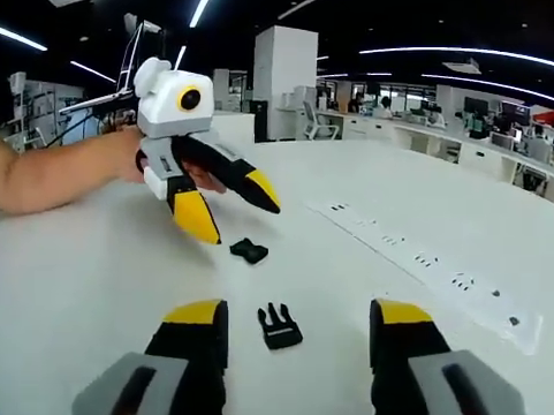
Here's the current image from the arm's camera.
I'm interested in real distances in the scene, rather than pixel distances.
Point (297,277) from point (258,181), distance? 0.09 m
Point (405,93) from point (311,102), distance? 2.48 m
Point (484,170) from point (257,217), distance? 2.00 m
please estimate depth for point (258,181) 0.22 m
